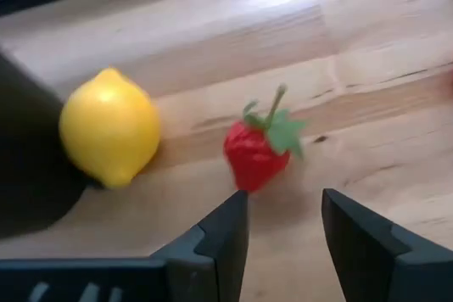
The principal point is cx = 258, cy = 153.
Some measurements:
Input: Give the coordinates of the lemon relative to where the fingertips meet when the gripper is closed, in inches, camera axes x right, y down, z forward.
Output: (-3.2, -1.2, 0.7)
